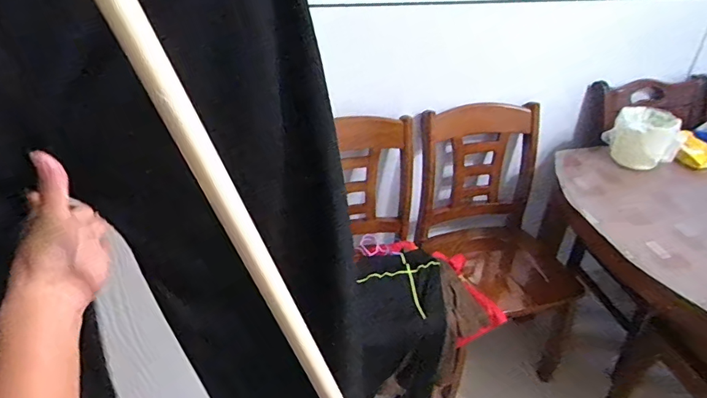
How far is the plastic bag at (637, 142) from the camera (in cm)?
137.4
